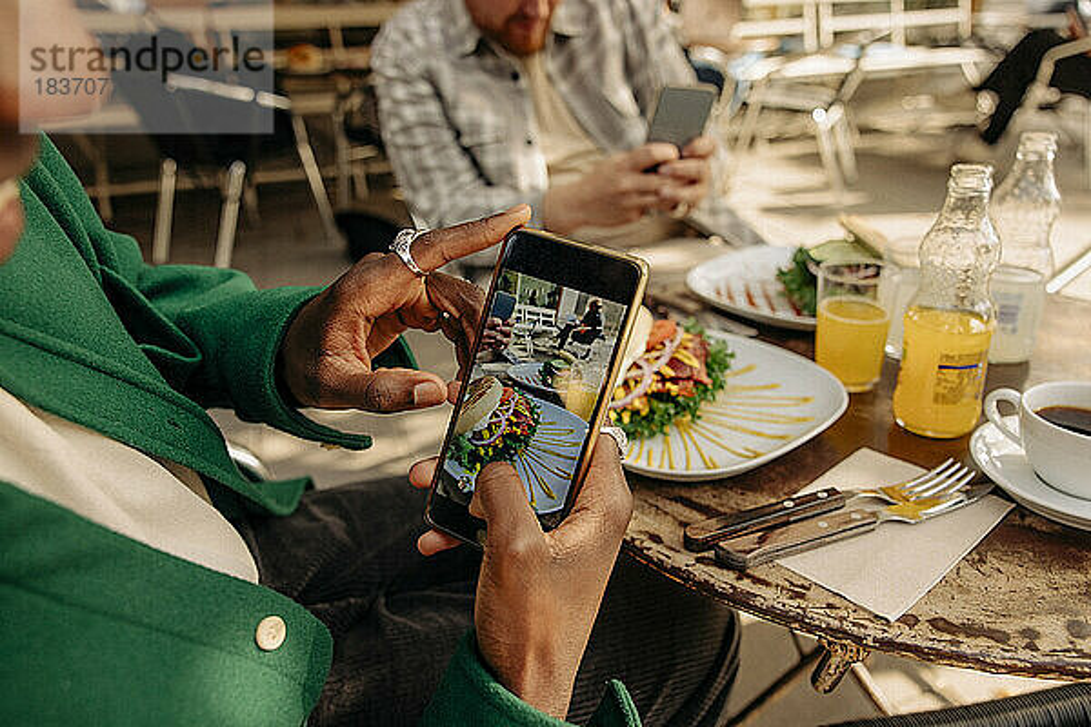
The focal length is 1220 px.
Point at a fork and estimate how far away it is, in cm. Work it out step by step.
Position in the image: (822, 506)
Edge pixels: (684, 535), (971, 473)
Apparent size = √((971 - 684)² + (535 - 473)²) = 294 px
True size ≈ 17.0 cm
Depth = focal length · true size / apparent size = 1220 · 17.0 / 294 = 70.5 cm
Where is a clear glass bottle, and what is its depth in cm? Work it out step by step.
Position in the image: (950, 313)
Edge pixels: (931, 433), (971, 164)
Apparent size = √((971 - 931)² + (433 - 164)²) = 272 px
True size ≈ 17.7 cm
Depth = focal length · true size / apparent size = 1220 · 17.7 / 272 = 79.4 cm
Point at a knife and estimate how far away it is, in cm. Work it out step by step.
Position in the image: (835, 529)
Edge pixels: (719, 558), (991, 486)
Apparent size = √((991 - 719)² + (558 - 486)²) = 281 px
True size ≈ 15.9 cm
Depth = focal length · true size / apparent size = 1220 · 15.9 / 281 = 69.0 cm
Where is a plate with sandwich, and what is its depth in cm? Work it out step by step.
Position in the image: (717, 402)
Edge pixels: (611, 404), (848, 400)
Apparent size = √((848 - 611)² + (404 - 400)²) = 237 px
True size ≈ 15.6 cm
Depth = focal length · true size / apparent size = 1220 · 15.6 / 237 = 80.3 cm
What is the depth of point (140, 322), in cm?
79.0
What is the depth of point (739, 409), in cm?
83.0
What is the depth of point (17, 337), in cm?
64.0
